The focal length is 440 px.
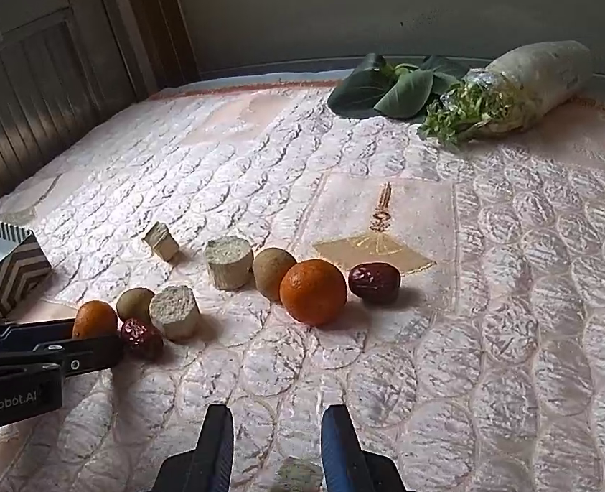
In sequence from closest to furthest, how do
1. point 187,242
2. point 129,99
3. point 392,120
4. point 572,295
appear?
point 572,295, point 187,242, point 392,120, point 129,99

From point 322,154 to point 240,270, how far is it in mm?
170

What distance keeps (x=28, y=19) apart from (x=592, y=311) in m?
0.76

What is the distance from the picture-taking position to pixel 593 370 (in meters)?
0.17

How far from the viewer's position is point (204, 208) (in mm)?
346

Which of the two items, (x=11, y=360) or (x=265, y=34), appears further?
(x=265, y=34)

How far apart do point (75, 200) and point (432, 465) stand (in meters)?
0.41

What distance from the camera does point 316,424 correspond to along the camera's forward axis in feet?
0.58

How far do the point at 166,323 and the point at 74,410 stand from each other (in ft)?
0.23

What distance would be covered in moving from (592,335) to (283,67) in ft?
2.31

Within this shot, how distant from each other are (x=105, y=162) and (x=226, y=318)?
1.130 feet

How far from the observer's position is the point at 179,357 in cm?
22.3

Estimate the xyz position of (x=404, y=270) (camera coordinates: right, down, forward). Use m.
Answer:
(0.059, 0.013, 0.251)

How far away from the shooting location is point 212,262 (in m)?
0.26

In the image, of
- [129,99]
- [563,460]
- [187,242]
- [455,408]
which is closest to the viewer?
[563,460]

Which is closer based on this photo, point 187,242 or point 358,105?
point 187,242

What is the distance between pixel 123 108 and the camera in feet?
2.42

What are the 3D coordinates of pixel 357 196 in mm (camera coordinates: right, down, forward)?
(41, -37, 327)

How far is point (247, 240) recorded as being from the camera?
27.1cm

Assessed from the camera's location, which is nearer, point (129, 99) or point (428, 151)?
point (428, 151)

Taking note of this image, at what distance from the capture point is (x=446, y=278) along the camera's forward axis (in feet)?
0.79

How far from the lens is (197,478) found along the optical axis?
0.08 metres

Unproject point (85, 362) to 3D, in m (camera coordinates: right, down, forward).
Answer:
(-0.109, 0.056, 0.197)
